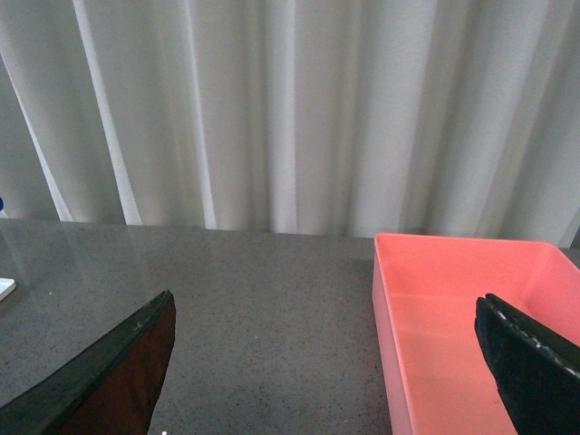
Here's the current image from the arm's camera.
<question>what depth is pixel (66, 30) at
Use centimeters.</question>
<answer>58.6</answer>
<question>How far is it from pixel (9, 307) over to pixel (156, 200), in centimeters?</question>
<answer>29.5</answer>
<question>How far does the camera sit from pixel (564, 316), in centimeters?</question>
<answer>44.7</answer>
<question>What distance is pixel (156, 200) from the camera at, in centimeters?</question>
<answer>71.7</answer>
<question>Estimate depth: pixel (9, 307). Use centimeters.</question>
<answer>52.3</answer>
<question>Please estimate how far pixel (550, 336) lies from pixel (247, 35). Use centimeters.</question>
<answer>59.8</answer>
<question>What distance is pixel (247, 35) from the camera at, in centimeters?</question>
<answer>56.9</answer>
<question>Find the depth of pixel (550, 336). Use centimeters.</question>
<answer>7.9</answer>
